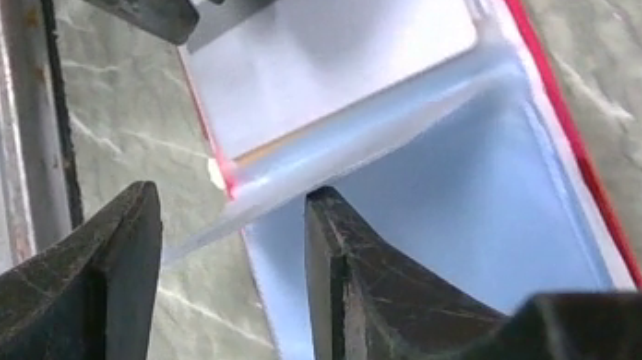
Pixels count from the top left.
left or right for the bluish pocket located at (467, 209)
right
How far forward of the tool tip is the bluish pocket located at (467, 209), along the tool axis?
about 0.011 metres
